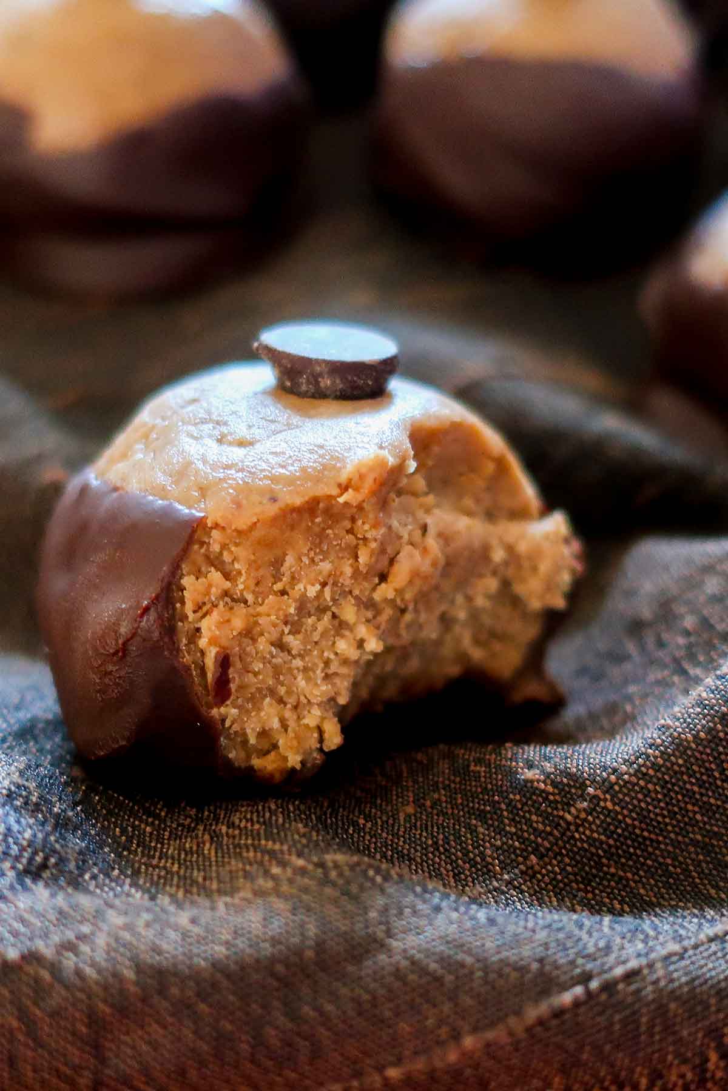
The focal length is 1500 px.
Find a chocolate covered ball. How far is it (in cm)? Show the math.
Location: (292, 563)
Edge pixels: (43, 628), (562, 515)
Apparent span = sqrt((562 - 43)^2 + (628 - 515)^2) = 531 px
Physical span: about 3.4 cm
Distance = focal length * physical span / apparent span = 1500 * 3.4 / 531 = 9.6 cm
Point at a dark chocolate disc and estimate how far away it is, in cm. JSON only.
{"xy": [329, 359], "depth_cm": 10.0}
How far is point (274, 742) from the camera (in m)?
0.096
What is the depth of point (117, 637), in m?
0.093
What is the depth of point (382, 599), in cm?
9.7
